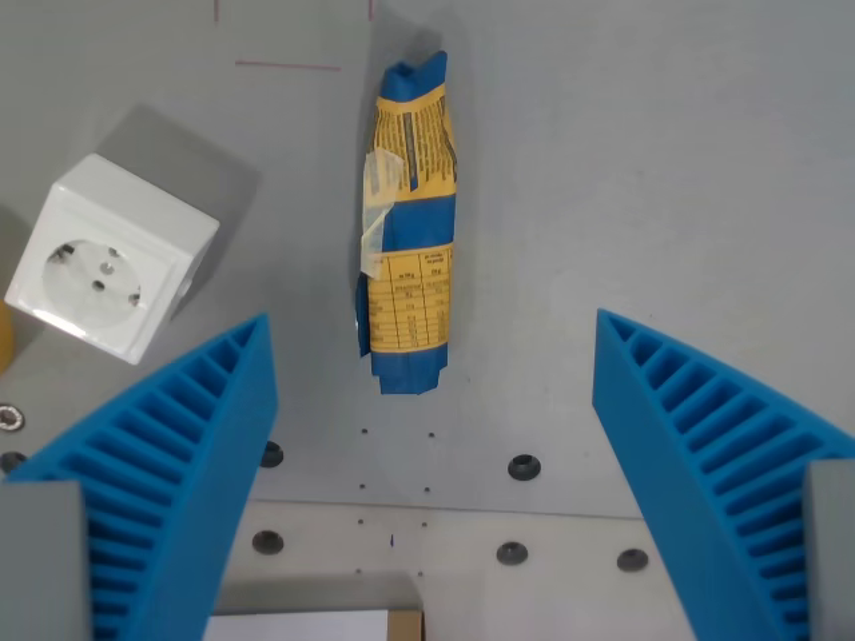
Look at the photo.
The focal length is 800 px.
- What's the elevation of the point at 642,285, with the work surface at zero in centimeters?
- 0.0 centimeters.
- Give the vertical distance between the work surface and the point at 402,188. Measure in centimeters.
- 2.6 centimeters.
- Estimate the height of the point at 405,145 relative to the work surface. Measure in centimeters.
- 2.9 centimeters.
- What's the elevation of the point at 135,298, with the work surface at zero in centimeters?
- 4.4 centimeters.
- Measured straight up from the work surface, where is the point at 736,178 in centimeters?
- 0.0 centimeters.
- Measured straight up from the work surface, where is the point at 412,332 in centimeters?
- 3.1 centimeters.
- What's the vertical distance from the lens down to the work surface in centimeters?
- 36.6 centimeters.
